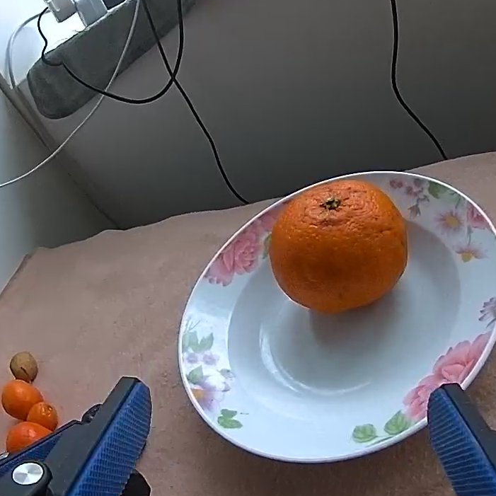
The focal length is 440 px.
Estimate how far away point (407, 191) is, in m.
0.248
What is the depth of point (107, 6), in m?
0.421
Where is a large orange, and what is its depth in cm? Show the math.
Location: (339, 245)
Edges: (270, 263), (405, 229)
Size in pixels = √((405 − 270)² + (263 − 229)²) = 139 px
Physical size ≈ 7.1 cm
Distance = focal length × physical size / size in pixels = 440 × 7.1 / 139 = 22.5 cm
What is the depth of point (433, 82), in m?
0.371
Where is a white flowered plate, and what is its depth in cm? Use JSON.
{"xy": [292, 382], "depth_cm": 22.4}
